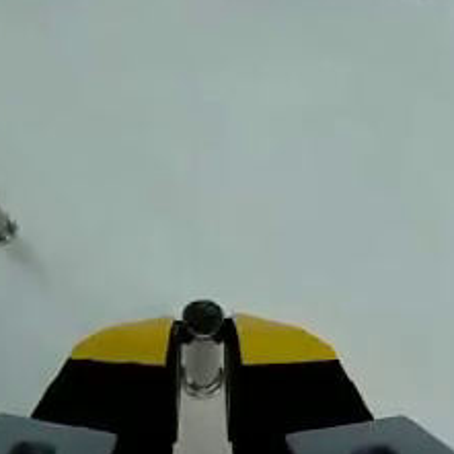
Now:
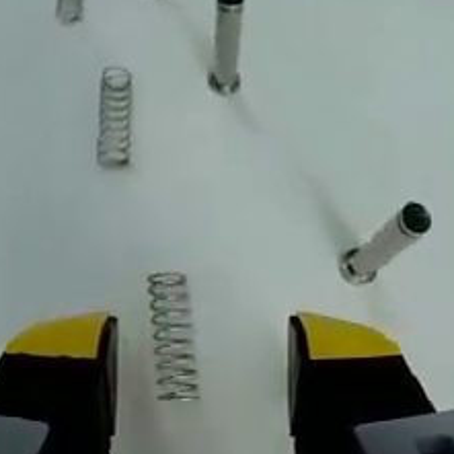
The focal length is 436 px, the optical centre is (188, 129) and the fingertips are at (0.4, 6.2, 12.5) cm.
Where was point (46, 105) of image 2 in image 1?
out of view
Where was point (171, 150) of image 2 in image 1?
out of view
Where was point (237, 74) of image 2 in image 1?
[7, 219]
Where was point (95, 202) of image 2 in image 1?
out of view
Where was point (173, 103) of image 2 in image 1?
out of view
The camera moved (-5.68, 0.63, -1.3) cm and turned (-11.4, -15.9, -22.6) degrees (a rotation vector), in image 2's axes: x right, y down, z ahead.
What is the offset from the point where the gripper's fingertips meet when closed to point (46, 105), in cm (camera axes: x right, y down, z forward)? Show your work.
Match in image 1: out of view, so can't triangulate
Depth by eye ≈ 21.8 cm
Right of the camera ≈ -7.4 cm
Down from the camera ≈ -1.2 cm
Offset = (right, down, depth) - fingertips = (-7.4, -1.2, 21.8) - (0.4, 6.2, 12.5) = (-7.8, -7.4, 9.3) cm
Between the fingers? no
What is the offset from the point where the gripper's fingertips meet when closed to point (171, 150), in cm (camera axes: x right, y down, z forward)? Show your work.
Match in image 1: out of view, so can't triangulate
Depth by eye ≈ 20.2 cm
Right of the camera = (x - centre x) * depth / focal length = (171 - 188) * 20.2 / 436 = -0.8 cm
Down from the camera = (y - centre y) * depth / focal length = (150 - 129) * 20.2 / 436 = 1.0 cm
Offset = (right, down, depth) - fingertips = (-0.8, 1.0, 20.2) - (0.4, 6.2, 12.5) = (-1.2, -5.2, 7.7) cm
Between the fingers? no
